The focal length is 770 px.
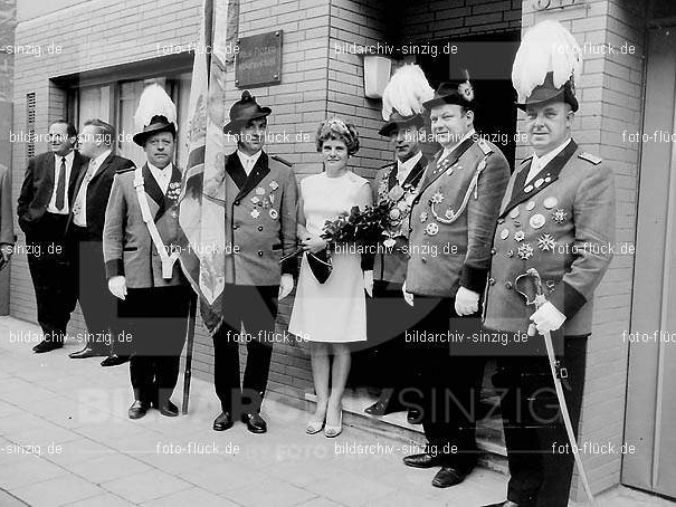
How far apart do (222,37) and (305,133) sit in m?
1.00

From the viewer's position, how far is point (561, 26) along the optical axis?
3.81 meters

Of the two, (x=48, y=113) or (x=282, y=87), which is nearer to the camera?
(x=282, y=87)

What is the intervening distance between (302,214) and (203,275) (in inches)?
31.3

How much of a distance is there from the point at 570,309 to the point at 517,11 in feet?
9.14

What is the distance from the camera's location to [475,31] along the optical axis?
18.4ft

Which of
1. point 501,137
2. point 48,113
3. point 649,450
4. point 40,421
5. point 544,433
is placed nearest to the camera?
point 544,433

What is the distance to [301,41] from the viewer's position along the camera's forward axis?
5.75m

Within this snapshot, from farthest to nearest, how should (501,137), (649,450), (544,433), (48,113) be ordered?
(48,113) → (501,137) → (649,450) → (544,433)

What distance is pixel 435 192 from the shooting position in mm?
4352

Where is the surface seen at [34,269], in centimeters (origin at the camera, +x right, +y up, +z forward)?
(-312, -17, 786)

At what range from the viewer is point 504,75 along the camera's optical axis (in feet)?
21.6

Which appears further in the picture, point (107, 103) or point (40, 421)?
point (107, 103)

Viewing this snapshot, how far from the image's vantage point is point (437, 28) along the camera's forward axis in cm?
582

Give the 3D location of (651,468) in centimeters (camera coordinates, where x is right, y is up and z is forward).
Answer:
(173, -119, 429)

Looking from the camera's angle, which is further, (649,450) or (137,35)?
(137,35)

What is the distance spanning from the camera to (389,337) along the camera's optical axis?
17.9 ft

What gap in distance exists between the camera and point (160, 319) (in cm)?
558

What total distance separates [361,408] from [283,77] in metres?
2.54

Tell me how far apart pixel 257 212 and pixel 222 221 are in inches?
9.6

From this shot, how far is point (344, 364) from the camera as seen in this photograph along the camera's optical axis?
5.25 meters

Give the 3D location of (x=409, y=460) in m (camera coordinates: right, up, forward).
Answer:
(0.43, -1.25, 4.66)

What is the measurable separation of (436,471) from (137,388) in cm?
235
